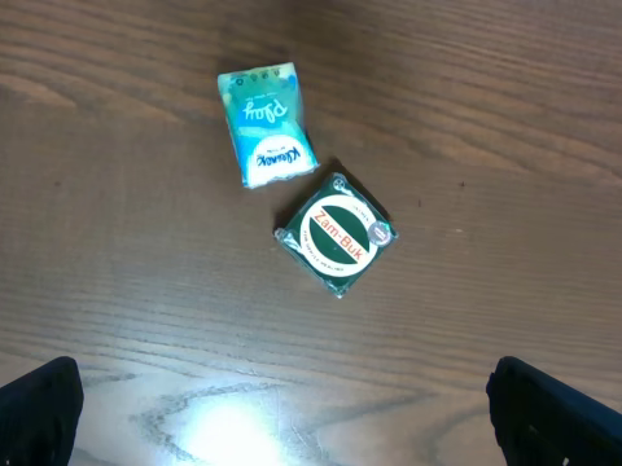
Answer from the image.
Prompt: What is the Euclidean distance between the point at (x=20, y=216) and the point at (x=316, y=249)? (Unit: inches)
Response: about 8.1 in

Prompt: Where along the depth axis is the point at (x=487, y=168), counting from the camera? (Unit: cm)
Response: about 33.9 cm

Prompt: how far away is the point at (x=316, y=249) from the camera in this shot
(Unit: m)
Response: about 0.289 m

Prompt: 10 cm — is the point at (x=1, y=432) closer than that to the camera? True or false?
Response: true

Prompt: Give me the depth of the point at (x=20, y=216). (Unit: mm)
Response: about 275 mm

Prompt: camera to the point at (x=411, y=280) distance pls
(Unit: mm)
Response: about 328 mm

